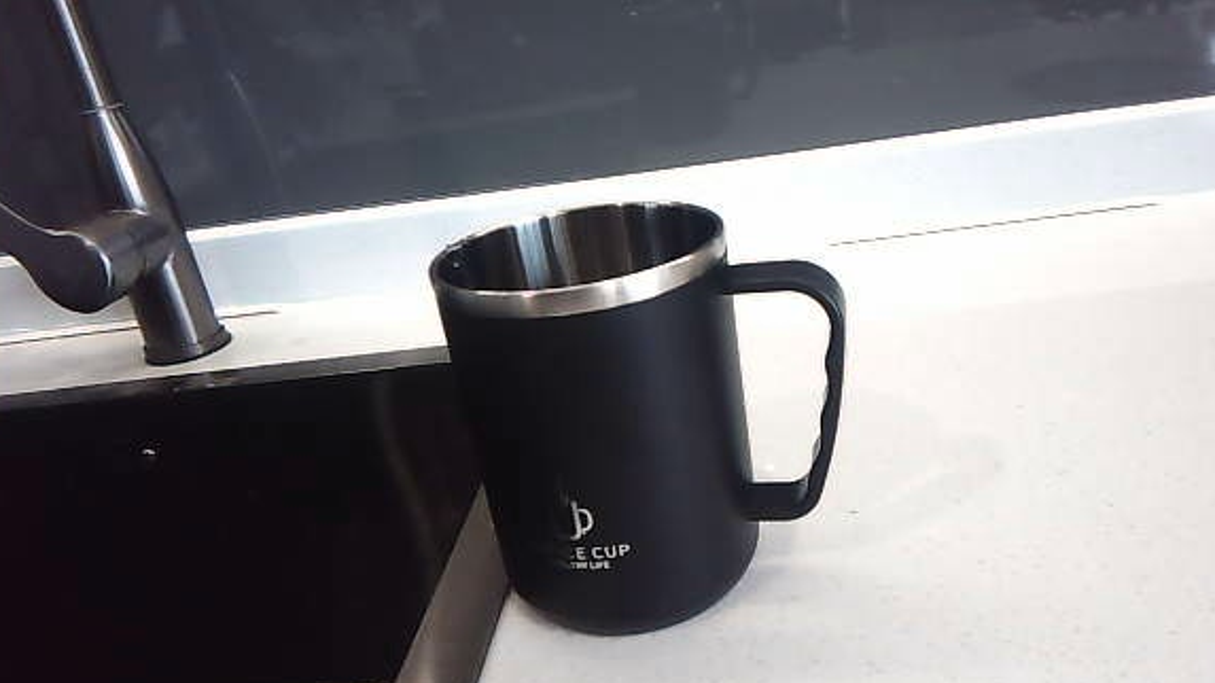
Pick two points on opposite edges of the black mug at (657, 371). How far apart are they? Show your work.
Actual size ~ 12.8 cm
Opposite edges: (616, 204), (715, 604)
Size in pixels = sqrt((715 - 616)**2 + (604 - 204)**2) = 412 px
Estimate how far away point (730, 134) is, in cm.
59.4
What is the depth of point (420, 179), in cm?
60.8
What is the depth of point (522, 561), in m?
0.284
